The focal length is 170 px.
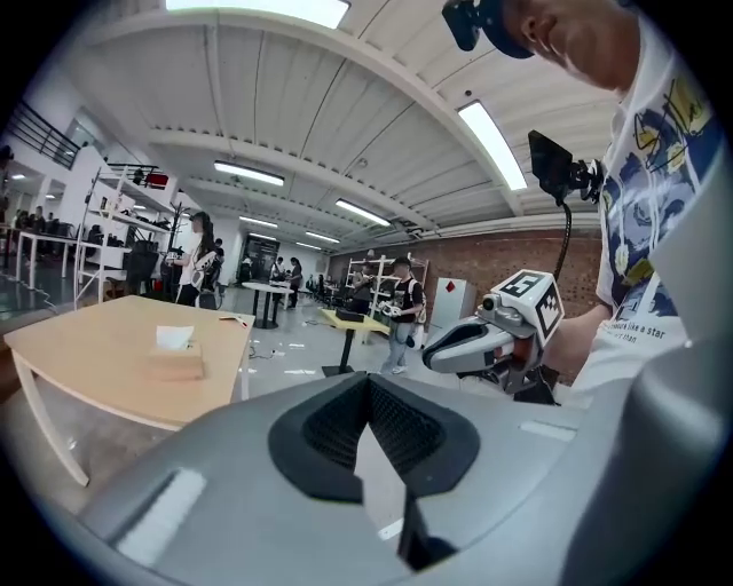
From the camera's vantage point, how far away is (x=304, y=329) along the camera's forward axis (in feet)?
10.76

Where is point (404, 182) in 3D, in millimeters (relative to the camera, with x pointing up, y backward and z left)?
(1733, -2474, -625)

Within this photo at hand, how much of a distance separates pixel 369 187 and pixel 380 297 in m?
2.66

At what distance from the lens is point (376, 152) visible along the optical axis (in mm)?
1916

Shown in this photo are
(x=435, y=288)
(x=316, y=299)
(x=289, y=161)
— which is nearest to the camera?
(x=289, y=161)

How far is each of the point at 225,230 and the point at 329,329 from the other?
4.56 metres

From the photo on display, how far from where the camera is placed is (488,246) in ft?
8.90

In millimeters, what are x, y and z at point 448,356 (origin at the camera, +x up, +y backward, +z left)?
(-72, -170, -89)

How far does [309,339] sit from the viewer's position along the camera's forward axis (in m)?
2.84

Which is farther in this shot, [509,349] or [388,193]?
[388,193]

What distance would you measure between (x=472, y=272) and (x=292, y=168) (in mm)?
3533

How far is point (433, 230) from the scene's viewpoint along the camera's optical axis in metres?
3.33

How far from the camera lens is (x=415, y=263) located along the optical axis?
3767 millimetres

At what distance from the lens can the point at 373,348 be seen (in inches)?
119.80

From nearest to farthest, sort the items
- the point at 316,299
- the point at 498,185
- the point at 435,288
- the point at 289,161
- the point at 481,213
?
the point at 498,185, the point at 289,161, the point at 481,213, the point at 435,288, the point at 316,299

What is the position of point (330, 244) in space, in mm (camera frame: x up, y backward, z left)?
(1483, -5384, 1135)

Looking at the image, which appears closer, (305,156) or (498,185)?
(498,185)

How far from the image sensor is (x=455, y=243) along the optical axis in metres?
3.30

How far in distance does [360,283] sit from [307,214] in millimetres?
2514

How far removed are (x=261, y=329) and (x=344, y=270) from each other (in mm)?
3177

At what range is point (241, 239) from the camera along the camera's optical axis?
471.0cm

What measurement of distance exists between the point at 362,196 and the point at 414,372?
2.98 meters

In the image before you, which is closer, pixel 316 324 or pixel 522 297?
pixel 522 297
